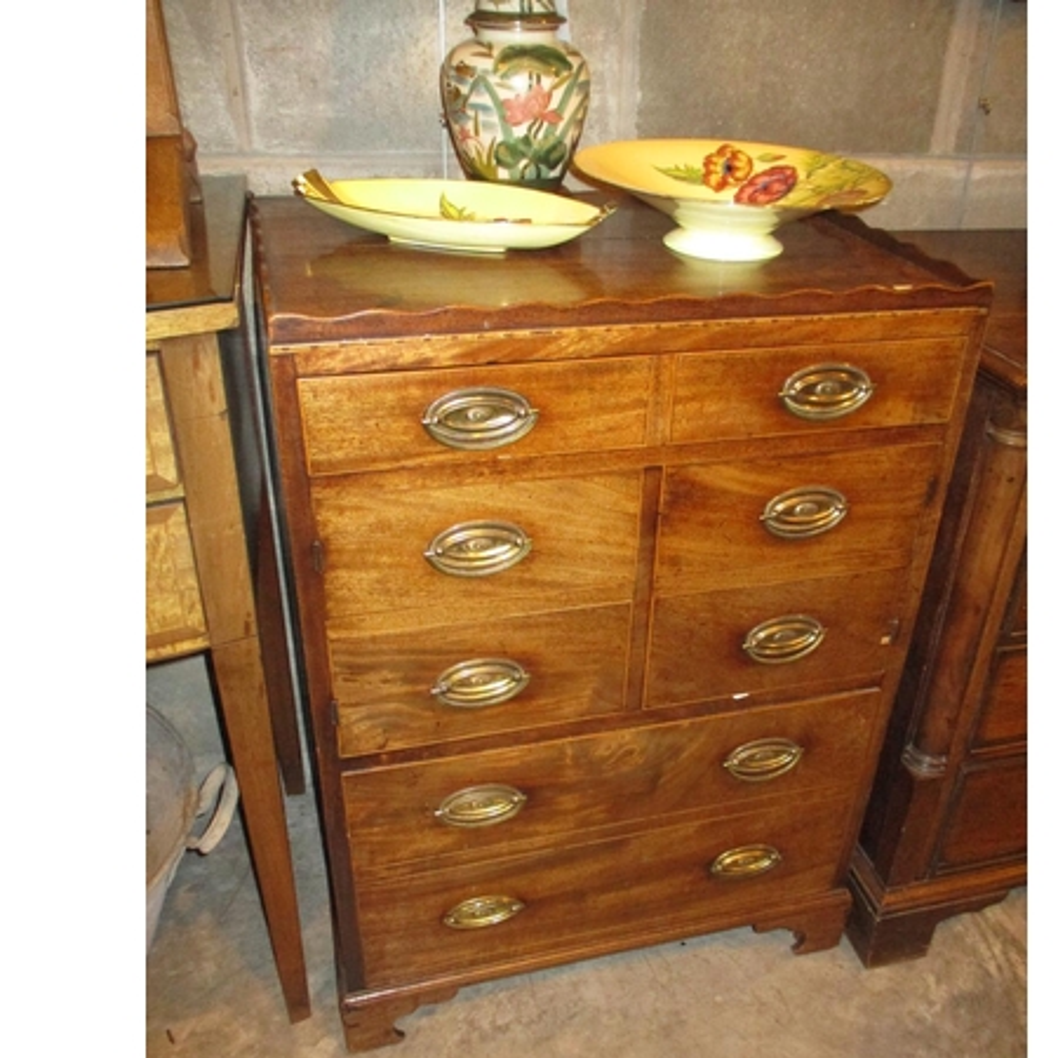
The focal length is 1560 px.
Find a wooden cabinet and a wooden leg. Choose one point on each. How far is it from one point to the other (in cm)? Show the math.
Wooden cabinet: pixel (598, 579), depth ~ 149.4 cm
Wooden leg: pixel (264, 809), depth ~ 161.6 cm
Difference in the image plane ~ 41.9 cm
Depth difference = 161.6 - 149.4 = 12.2 cm
Straight-line distance = sqrt(difference in the image plane**2 + depth difference**2) = sqrt(41.9**2 + 12.2**2) = 43.6 cm
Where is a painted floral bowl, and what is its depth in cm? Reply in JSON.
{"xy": [452, 212], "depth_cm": 152.4}
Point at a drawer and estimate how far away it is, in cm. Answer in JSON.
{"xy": [603, 781], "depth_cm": 163.5}
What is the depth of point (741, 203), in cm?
145.2
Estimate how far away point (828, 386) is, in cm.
145.0
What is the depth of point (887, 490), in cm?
153.5
